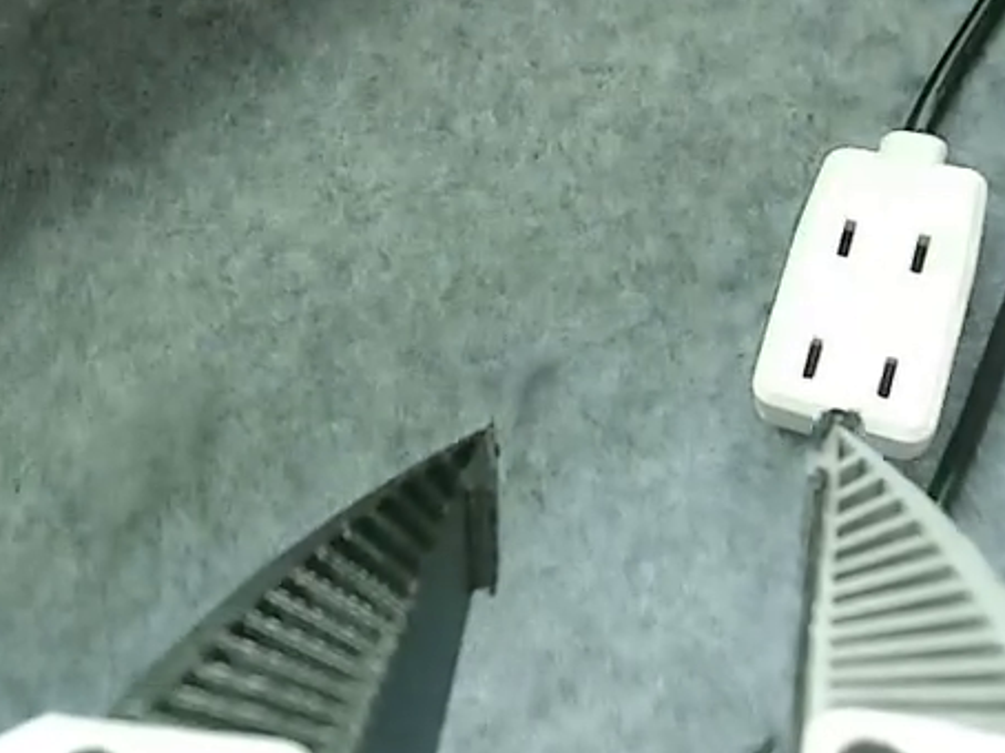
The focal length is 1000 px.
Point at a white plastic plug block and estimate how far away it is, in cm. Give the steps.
Pixel: (879, 266)
Edge pixels: (787, 263), (966, 310)
Apparent size = sqrt((966 - 787)^2 + (310 - 263)^2) = 185 px
Physical size: about 2.9 cm
Distance from the camera = focal length * physical size / apparent size = 1000 * 2.9 / 185 = 15.7 cm
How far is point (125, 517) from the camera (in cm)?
23.0
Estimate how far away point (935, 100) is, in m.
0.19
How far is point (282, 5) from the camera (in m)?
0.25
